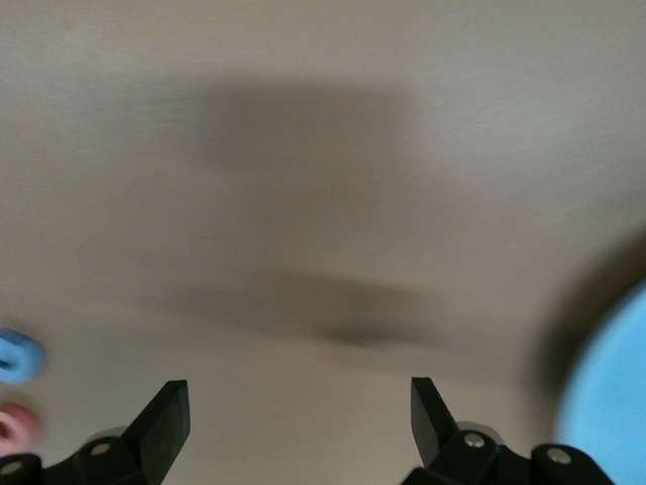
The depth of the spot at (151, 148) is 18.8 cm.
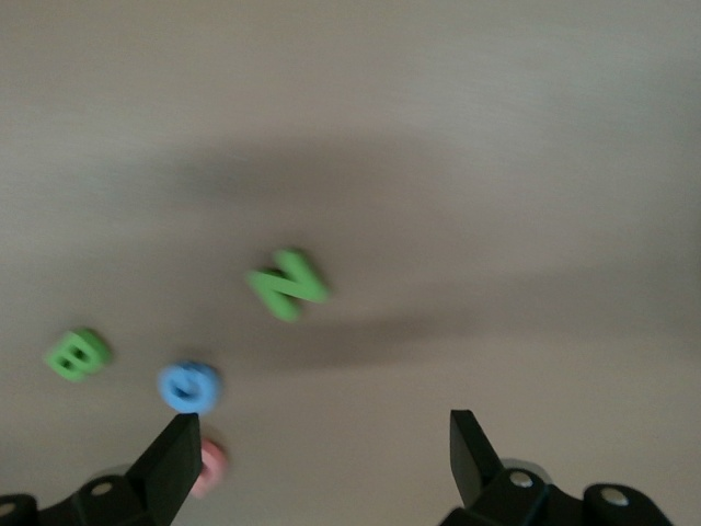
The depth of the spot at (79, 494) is 10.2 cm.
